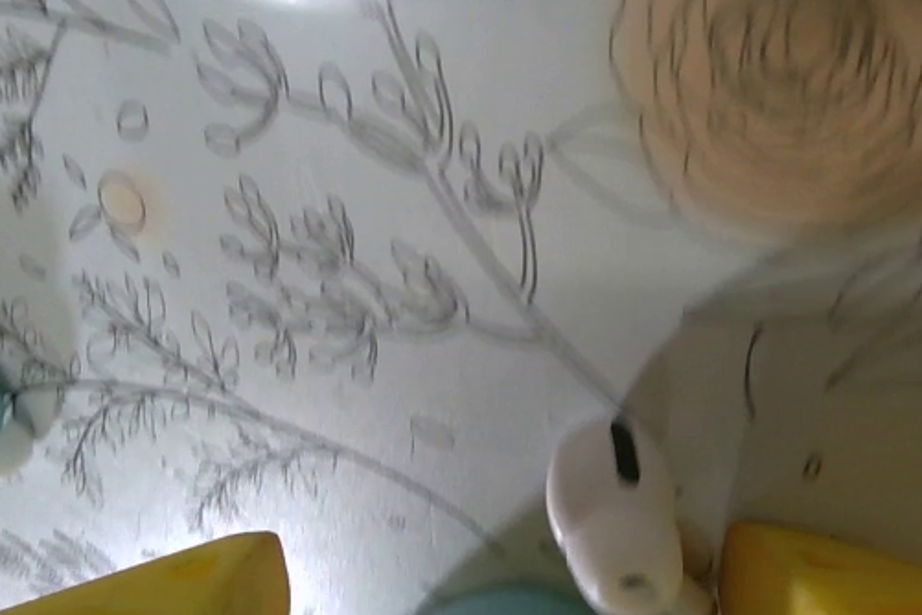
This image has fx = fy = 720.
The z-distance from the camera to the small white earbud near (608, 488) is 8 centimetres.
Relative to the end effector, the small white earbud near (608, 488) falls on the right.
